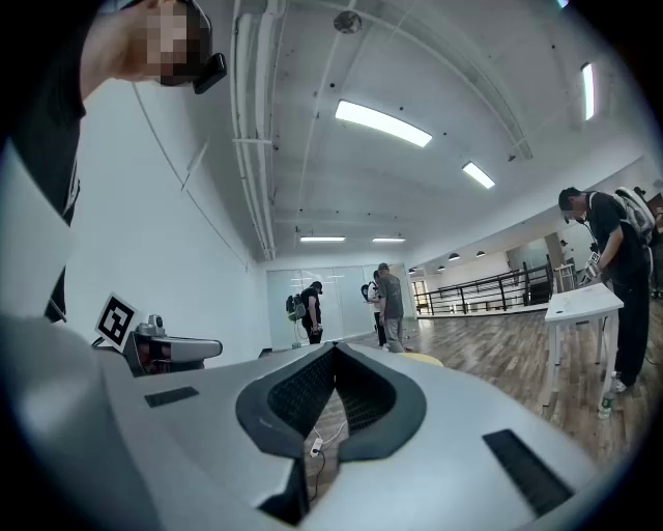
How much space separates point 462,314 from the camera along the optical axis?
409.1cm

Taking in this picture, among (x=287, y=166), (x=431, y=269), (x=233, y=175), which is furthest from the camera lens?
(x=431, y=269)

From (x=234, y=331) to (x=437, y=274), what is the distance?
7.024 metres

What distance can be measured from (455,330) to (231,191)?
5.512 meters

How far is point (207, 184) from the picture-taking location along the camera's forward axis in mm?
1375

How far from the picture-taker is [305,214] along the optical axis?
14.151ft

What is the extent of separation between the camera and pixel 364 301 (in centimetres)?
529.4

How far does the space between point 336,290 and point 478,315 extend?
451.0cm

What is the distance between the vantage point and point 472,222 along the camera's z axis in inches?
144.03

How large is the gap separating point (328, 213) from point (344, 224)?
66.1cm

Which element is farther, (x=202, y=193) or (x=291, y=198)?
(x=291, y=198)

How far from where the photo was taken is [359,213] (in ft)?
15.302

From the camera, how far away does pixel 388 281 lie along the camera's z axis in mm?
2513

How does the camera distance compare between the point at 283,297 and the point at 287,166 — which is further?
the point at 283,297

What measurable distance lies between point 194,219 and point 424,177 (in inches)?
175.27

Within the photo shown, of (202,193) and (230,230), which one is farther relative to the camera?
(230,230)

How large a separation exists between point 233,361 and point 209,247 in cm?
161.4

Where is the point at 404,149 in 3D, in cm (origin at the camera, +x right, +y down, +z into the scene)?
(136.2, -227.4, 247.9)

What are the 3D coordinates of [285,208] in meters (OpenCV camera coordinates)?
(-1.321, -1.580, 4.011)

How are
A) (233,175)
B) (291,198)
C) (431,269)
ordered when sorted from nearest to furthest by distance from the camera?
(233,175)
(291,198)
(431,269)

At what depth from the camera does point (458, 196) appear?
3.861 meters

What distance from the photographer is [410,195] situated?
12.751ft

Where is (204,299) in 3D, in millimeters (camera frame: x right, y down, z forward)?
(-1377, 339, 1377)
